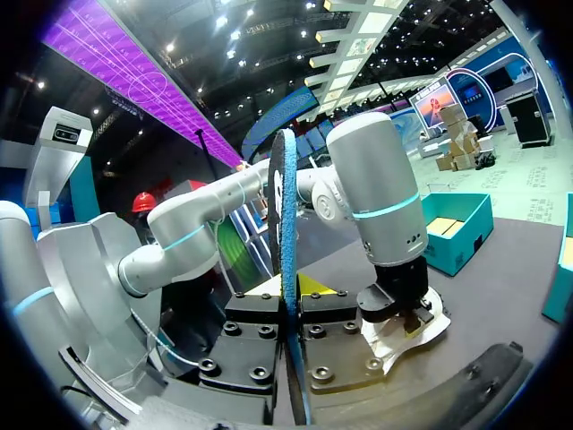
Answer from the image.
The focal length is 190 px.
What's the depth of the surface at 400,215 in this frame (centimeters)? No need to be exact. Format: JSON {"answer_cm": 18}
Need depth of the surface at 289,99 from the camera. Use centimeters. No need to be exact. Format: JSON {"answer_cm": 689}
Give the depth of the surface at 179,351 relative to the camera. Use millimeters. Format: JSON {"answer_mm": 1769}
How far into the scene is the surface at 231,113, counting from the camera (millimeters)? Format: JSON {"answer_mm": 6839}
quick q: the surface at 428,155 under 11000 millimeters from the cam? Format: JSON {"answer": true}
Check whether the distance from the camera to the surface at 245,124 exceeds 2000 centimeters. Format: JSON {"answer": false}
